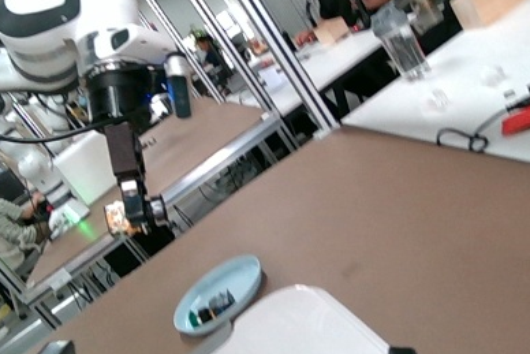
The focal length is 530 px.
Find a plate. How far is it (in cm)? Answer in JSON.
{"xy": [238, 275], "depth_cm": 95.2}
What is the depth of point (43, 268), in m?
2.184
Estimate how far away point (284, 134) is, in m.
2.095
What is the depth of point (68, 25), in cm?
59.1
